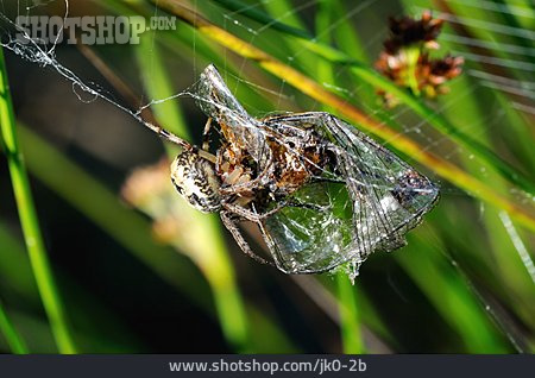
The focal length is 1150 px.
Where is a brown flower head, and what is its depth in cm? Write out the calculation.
Location: (416, 57)
Opposite edges: (404, 17), (427, 96)
Size in the image = √((427 − 404)² + (96 − 17)²) = 82 px
True size ≈ 1.4 cm
Distance from the camera = focal length × true size / size in the image = 1150 × 1.4 / 82 = 19.6 cm
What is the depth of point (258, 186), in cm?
16.2
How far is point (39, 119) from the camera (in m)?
0.28
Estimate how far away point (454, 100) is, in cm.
24.2
